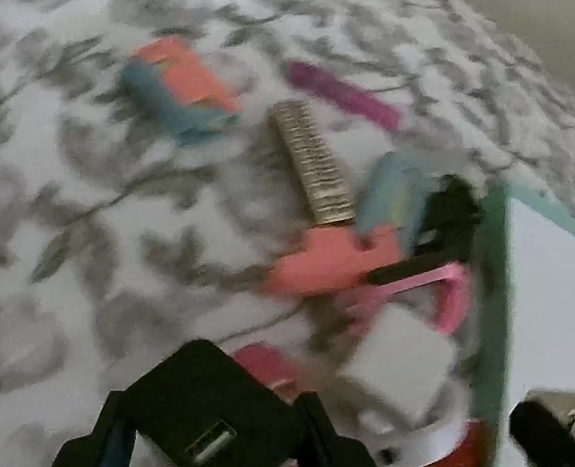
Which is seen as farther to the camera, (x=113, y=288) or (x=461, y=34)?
(x=461, y=34)

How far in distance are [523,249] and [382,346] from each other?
0.588 feet

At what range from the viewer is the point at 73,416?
0.513 feet

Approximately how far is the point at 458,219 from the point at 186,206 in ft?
0.51

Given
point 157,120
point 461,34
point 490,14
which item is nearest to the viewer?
point 157,120

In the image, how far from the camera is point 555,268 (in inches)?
11.47

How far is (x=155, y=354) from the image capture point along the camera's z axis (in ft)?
0.59

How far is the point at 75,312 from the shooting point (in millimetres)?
175

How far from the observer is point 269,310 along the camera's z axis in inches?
8.11

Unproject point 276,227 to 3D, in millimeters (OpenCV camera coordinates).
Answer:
(-6, -3, 225)

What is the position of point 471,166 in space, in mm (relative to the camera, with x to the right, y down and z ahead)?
(140, -53, 301)

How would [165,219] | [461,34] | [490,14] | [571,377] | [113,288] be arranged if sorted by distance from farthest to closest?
[490,14]
[461,34]
[571,377]
[165,219]
[113,288]

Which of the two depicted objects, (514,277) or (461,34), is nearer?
(514,277)

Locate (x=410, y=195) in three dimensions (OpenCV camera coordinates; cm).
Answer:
(7.3, -2.3, 24.6)

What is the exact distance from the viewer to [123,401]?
97 mm

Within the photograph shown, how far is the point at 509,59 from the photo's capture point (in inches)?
15.94

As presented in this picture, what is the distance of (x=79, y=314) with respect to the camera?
0.17m

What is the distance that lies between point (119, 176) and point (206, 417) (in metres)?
0.15

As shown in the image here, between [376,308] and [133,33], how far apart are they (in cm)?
22.8

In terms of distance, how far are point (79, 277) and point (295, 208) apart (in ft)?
0.39

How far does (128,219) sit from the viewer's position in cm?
20.1

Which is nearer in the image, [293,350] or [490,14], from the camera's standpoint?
[293,350]

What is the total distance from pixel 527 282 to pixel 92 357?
281 millimetres
